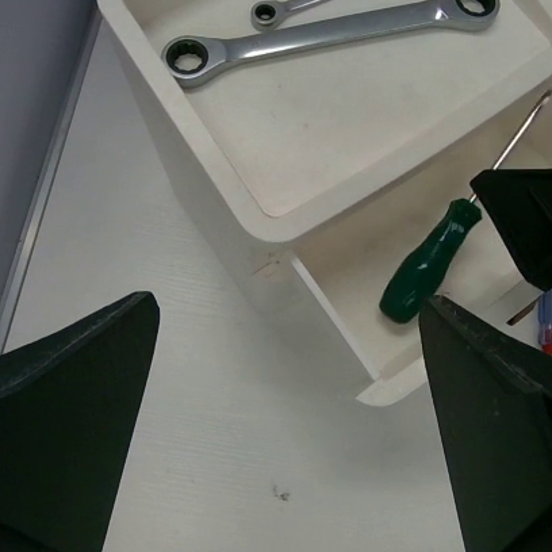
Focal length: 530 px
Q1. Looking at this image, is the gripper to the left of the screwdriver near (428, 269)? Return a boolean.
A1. True

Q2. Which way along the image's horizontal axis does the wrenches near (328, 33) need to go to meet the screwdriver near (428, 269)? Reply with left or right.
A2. Right

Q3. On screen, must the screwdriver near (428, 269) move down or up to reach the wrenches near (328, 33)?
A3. Up

